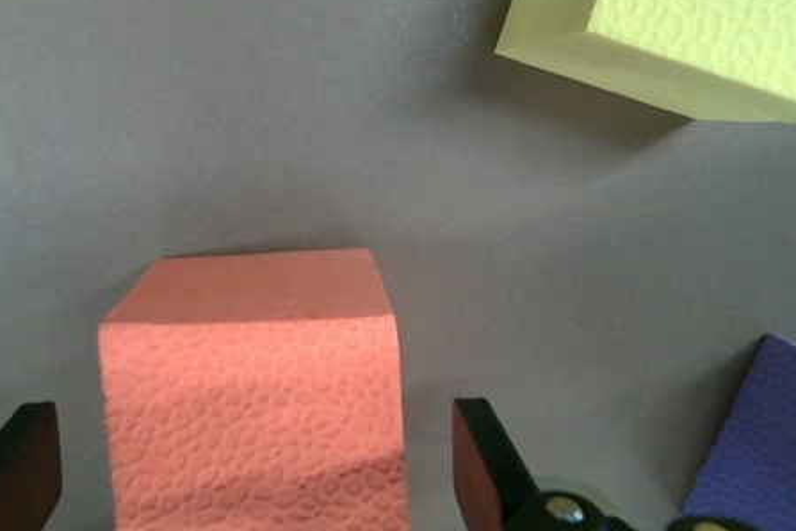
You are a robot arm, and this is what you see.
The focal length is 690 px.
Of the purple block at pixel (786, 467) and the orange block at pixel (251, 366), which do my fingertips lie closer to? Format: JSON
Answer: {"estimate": "orange block"}
